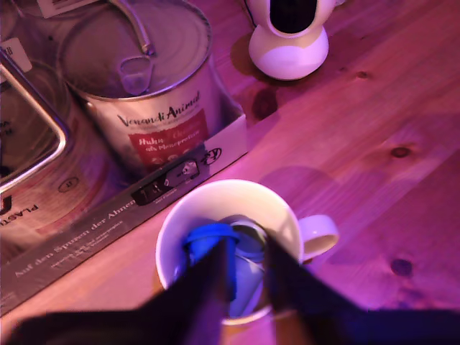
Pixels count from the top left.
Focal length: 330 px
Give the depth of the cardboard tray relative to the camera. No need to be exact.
Around 22 centimeters.

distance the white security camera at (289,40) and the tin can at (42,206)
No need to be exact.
Around 25 centimeters.

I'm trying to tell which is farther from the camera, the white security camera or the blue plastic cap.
The white security camera.

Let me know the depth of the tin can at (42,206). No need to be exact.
Around 19 centimeters.

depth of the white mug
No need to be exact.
Around 19 centimeters.

